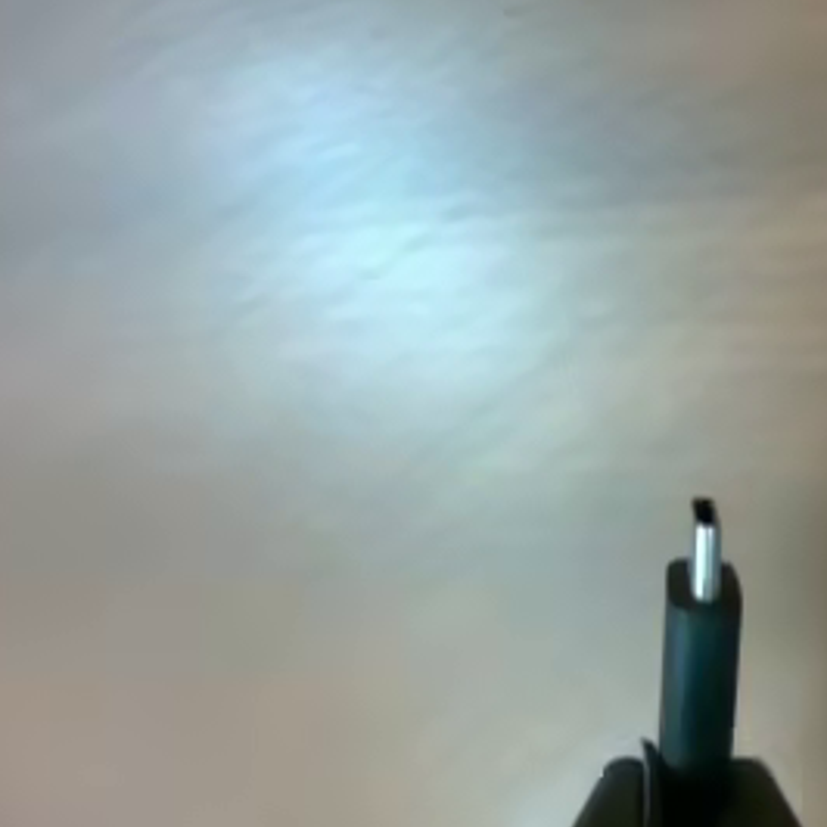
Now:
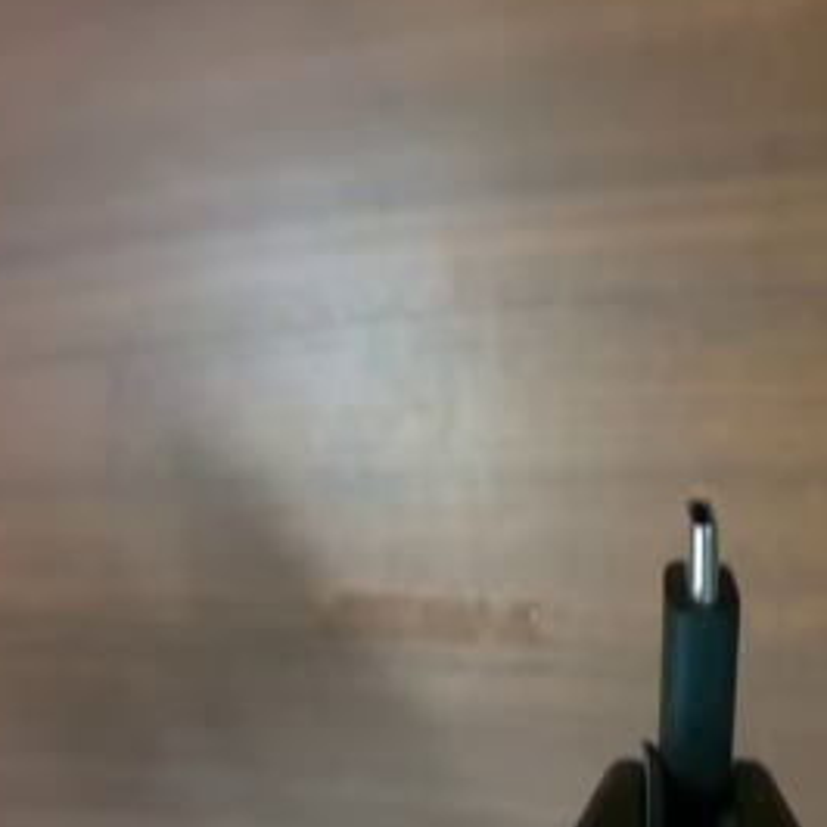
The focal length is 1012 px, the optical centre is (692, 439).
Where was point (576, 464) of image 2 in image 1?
out of view
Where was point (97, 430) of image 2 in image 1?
out of view
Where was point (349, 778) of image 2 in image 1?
out of view
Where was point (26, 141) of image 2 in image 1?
out of view
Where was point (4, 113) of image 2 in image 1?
out of view
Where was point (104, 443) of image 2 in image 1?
out of view
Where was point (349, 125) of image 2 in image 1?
out of view
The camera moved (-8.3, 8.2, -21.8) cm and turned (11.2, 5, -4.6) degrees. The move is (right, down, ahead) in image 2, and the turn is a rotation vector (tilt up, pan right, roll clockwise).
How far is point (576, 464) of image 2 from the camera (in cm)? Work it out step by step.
Same point in image 1: out of view, so can't triangulate
Estimated depth ≈ 35.6 cm
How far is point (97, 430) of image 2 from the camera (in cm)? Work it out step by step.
Same point in image 1: out of view, so can't triangulate
Estimated depth ≈ 41.6 cm
